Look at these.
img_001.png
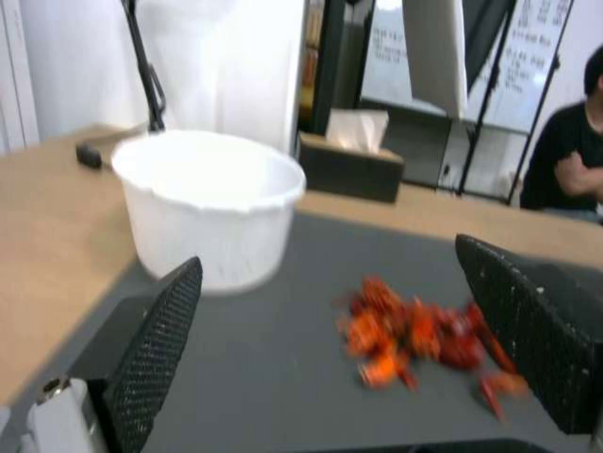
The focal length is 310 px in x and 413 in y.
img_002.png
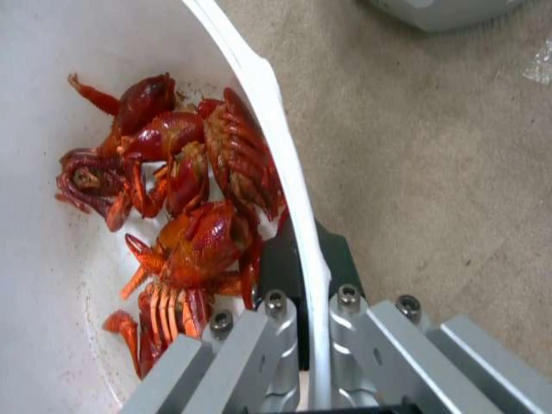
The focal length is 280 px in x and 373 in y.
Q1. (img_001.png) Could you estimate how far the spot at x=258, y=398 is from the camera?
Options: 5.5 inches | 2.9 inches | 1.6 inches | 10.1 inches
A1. 10.1 inches

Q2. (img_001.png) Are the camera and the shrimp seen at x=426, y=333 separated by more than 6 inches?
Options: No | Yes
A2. Yes

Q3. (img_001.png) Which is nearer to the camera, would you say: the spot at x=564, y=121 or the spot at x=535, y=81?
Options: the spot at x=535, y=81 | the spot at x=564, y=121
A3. the spot at x=564, y=121

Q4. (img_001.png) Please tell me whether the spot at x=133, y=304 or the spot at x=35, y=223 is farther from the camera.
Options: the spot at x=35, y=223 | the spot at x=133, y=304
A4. the spot at x=35, y=223

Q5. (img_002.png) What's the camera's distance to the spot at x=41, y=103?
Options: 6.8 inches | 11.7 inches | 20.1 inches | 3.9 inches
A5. 6.8 inches

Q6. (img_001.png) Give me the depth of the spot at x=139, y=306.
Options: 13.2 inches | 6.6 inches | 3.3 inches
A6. 3.3 inches

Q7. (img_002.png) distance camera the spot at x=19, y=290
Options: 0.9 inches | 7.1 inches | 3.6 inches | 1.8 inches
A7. 7.1 inches

